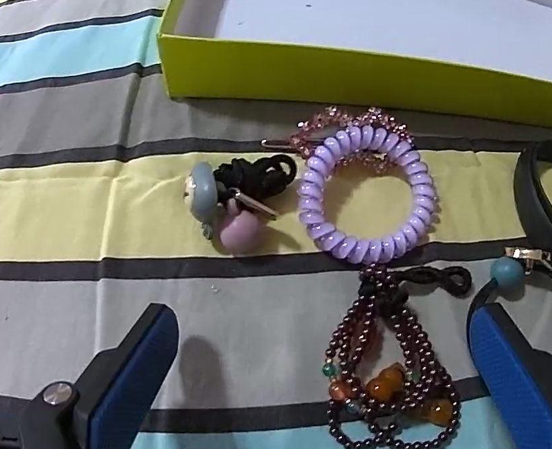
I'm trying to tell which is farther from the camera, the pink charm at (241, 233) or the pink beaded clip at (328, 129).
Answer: The pink beaded clip.
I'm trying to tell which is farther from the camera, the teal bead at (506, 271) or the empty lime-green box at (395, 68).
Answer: The empty lime-green box.
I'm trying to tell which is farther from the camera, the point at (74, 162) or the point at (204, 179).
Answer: The point at (74, 162).
